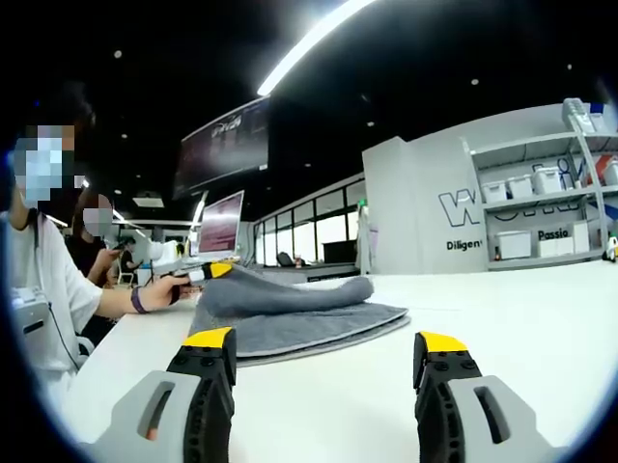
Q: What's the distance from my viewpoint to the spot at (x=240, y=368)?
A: 0.18 m.
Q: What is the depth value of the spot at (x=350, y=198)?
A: 4.26 m.
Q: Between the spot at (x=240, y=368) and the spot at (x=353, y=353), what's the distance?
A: 0.14 m.
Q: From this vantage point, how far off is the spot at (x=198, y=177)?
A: 0.75 m.
